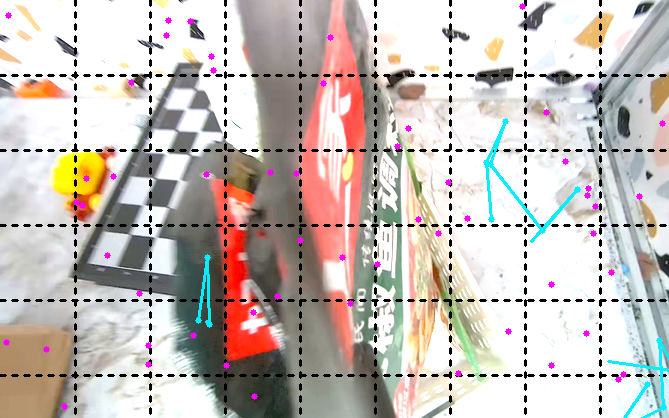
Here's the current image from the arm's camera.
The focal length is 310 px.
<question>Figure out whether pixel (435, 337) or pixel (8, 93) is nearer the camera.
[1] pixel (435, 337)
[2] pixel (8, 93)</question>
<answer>[1] pixel (435, 337)</answer>
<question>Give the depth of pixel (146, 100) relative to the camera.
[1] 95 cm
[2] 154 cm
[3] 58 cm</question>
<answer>[3] 58 cm</answer>
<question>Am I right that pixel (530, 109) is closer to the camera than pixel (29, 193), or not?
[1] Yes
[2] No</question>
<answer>[1] Yes</answer>
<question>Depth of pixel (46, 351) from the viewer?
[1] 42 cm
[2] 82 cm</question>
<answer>[1] 42 cm</answer>
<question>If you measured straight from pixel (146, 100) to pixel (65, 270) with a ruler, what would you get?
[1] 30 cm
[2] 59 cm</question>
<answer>[1] 30 cm</answer>
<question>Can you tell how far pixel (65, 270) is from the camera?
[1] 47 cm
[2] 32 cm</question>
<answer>[1] 47 cm</answer>
